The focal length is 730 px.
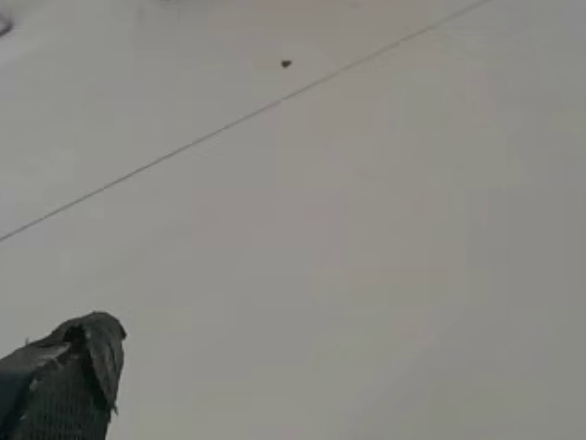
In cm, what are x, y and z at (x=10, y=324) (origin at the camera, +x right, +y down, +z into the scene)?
(-9.2, 3.4, 23.8)

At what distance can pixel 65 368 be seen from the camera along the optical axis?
0.083m

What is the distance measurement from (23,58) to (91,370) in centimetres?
36.3

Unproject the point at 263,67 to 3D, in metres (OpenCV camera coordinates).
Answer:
(-0.013, -0.069, 0.340)

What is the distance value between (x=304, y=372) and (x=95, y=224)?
0.116 metres

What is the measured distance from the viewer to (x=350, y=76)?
1.036 feet

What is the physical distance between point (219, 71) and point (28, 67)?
0.398 feet

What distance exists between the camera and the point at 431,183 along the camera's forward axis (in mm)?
246

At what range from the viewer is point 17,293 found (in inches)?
9.84

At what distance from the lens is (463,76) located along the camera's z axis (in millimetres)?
296

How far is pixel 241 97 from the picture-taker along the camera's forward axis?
1.062ft

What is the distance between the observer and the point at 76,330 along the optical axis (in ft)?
0.301

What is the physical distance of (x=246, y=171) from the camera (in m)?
0.277

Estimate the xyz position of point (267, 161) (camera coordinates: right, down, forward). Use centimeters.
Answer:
(-1.0, -2.2, 27.8)

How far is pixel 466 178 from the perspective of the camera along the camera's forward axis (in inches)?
9.62

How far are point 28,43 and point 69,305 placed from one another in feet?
0.798

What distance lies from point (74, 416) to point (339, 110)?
22.6 centimetres

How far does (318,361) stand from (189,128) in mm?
149

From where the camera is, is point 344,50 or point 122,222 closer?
point 122,222
